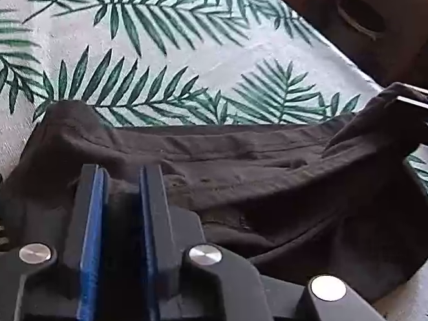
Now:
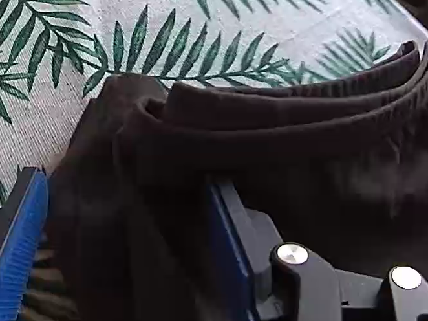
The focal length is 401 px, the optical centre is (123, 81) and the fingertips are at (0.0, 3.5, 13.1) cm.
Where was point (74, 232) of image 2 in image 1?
[23, 222]
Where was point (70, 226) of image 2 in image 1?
[20, 217]
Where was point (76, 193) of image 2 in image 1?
[25, 196]
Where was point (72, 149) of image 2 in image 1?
[22, 161]
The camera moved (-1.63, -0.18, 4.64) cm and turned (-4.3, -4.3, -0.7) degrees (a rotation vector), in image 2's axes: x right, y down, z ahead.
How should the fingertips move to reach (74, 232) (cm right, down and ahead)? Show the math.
Same point in image 1: (23, 222)
Lens distortion: large, but it has little effect on this depth
Without the rotation = (23, 222) rotated by (4.3, 4.3, 0.7) degrees = (55, 186)
Parallax in y = 186 − 232 = -46 px
Pixels from centre = 186 − 81 = 105 px
Depth = (focal length × move down − pixels from centre × move ahead) / parallax = (401 × (-0.18) − 105 × 4.64) / (-46) = (-72.18 − 487.2) / (-46) = -559.38 / (-46) = 12.2 cm
Right of the camera ≈ -1.6 cm
Down from the camera ≈ 4.9 cm
From the fingertips = (right, down, depth) − fingertips = (-1.6, 4.9, 12.2) − (0.0, 3.5, 13.1) = (-1.6, 1.4, -0.9) cm
Would closing now pinch that exact spot? maybe
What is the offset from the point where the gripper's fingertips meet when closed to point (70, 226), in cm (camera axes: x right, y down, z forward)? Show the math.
Same point in image 1: (20, 217)
Lens distortion: too large to triangulate
Depth by eye ≈ 13.2 cm
Right of the camera ≈ -1.8 cm
Down from the camera ≈ 5.0 cm
From the fingertips = (right, down, depth) − fingertips = (-1.8, 5.0, 13.2) − (0.0, 3.5, 13.1) = (-1.8, 1.5, 0.1) cm
Would closing now pinch that exact spot? maybe
